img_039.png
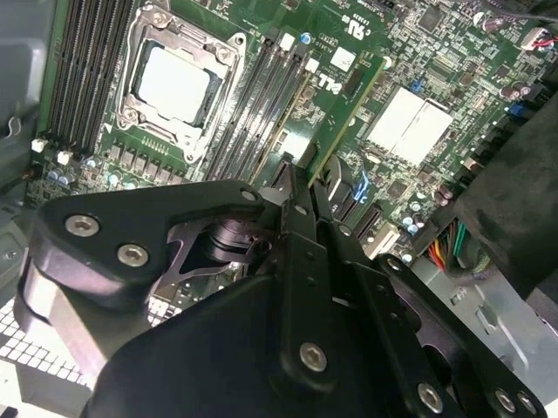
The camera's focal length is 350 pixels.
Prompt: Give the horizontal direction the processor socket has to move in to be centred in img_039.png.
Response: right

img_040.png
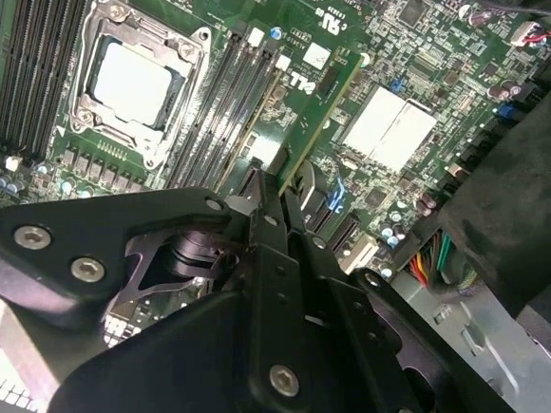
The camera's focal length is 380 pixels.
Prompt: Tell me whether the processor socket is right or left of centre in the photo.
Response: left

